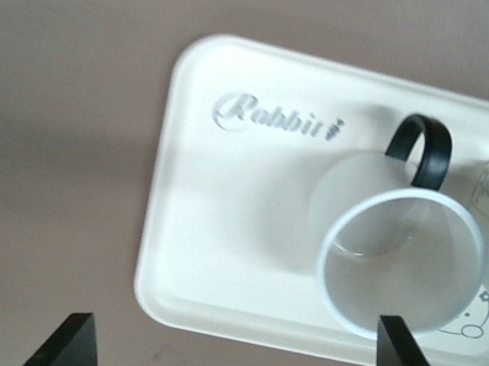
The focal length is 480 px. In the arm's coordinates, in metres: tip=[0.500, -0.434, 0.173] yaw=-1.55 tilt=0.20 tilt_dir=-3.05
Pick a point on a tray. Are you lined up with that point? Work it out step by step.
Tray: pixel (260, 117)
Where the gripper would land: (247, 178)
Error right in the image ≈ 0.010 m
Error up in the image ≈ 0.044 m
Image right, in the arm's axes = (cos(yaw), sin(yaw)) = (cos(-1.55), sin(-1.55)) = (0.021, -1.000)
Image up, in the arm's axes = (-sin(yaw), cos(yaw)) = (1.000, 0.021)
Move = error right × image right + error up × image up = 0.010 × (0.021, -1.000) + 0.044 × (1.000, 0.021) = (0.044, -0.009) m
New position = tip + move = (0.500, -0.434) + (0.044, -0.009) = (0.544, -0.443) m
Distance to move = √(0.044² + (-0.009)²) = 0.045 m
Lined up (within 0.02 m)? 0.045 ≥ 0.02, so no
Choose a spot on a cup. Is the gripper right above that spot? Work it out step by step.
Cup: pixel (400, 247)
Where the gripper would land: (247, 178)
Error right in the image ≈ 0.111 m
Error up in the image ≈ -0.054 m
Image right, in the arm's axes = (cos(yaw), sin(yaw)) = (cos(-1.55), sin(-1.55)) = (0.021, -1.000)
Image up, in the arm's axes = (-sin(yaw), cos(yaw)) = (1.000, 0.021)
Move = error right × image right + error up × image up = 0.111 × (0.021, -1.000) + (-0.054) × (1.000, 0.021) = (-0.052, -0.112) m
New position = tip + move = (0.500, -0.434) + (-0.052, -0.112) = (0.448, -0.546) m
Distance to move = √((-0.052)² + (-0.112)²) = 0.123 m
Lined up (within 0.02 m)? 0.123 ≥ 0.02, so no
